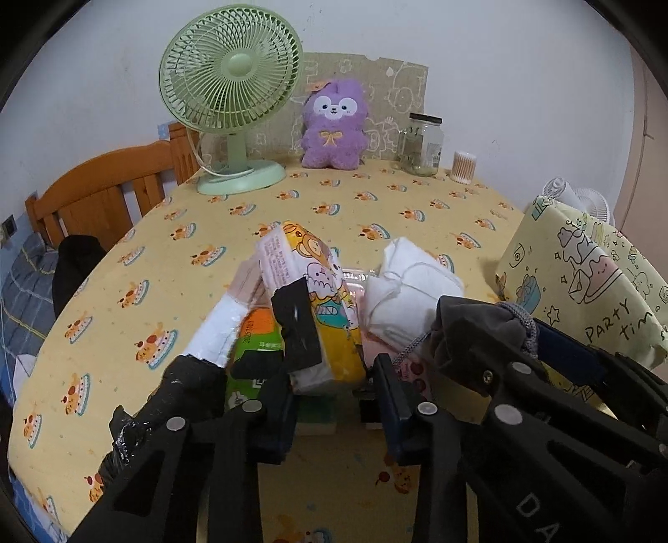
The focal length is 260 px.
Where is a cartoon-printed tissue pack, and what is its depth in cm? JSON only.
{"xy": [314, 308], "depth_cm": 9.5}
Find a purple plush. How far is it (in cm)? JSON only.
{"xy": [335, 140], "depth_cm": 44.3}
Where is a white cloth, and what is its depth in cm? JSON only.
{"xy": [400, 298], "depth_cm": 13.9}
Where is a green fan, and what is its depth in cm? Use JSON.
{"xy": [216, 95], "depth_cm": 23.8}
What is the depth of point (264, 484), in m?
0.10
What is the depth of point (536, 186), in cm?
60.4
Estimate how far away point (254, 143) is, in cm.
52.6
